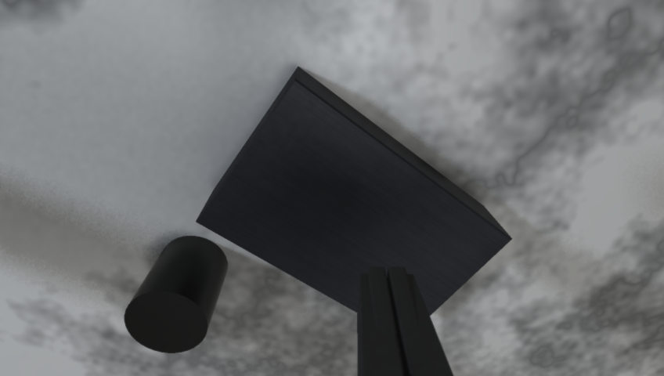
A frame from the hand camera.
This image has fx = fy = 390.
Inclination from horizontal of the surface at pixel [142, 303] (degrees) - 0 degrees
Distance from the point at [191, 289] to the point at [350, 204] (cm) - 8 centimeters
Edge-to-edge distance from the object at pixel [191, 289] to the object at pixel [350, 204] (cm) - 3 centimeters
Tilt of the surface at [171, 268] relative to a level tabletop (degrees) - 90 degrees
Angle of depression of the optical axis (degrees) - 65 degrees
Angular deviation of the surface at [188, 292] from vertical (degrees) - 0 degrees
